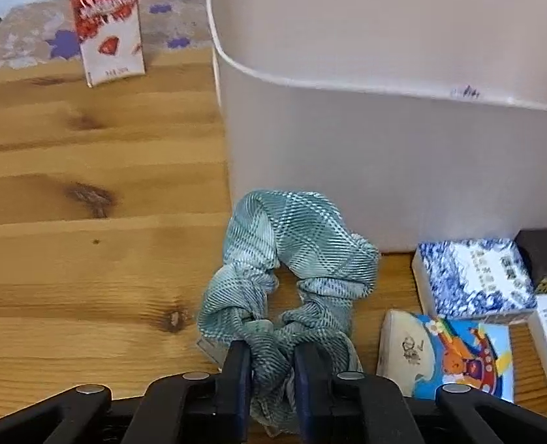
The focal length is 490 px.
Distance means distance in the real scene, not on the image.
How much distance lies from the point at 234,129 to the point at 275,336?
10.7 centimetres

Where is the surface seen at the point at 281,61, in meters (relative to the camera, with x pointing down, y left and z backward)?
(-0.127, -0.006, -0.372)

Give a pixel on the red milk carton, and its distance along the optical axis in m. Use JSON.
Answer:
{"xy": [105, 13], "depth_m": 0.353}

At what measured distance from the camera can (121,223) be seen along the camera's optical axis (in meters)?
0.285

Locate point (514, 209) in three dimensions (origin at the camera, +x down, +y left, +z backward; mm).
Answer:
(-7, -130, -241)

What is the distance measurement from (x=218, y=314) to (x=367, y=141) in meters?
0.097

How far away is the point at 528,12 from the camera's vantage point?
0.346 metres

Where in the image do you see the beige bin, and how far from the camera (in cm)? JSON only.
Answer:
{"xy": [438, 163], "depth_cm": 21.1}

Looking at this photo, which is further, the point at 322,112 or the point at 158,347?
the point at 158,347

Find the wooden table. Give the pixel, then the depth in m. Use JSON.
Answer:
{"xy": [14, 228], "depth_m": 0.278}

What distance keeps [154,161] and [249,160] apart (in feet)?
0.417

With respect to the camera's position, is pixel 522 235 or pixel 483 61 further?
pixel 483 61

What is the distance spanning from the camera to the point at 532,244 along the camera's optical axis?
0.818 feet

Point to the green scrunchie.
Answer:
(288,261)

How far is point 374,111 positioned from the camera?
0.612 ft

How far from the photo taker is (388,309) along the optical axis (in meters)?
0.252

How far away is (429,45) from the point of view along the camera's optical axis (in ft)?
1.226

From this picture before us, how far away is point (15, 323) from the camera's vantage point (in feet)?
0.759

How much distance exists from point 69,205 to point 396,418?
0.867 ft

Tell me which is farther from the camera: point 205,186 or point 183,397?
point 205,186

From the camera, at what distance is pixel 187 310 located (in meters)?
0.246
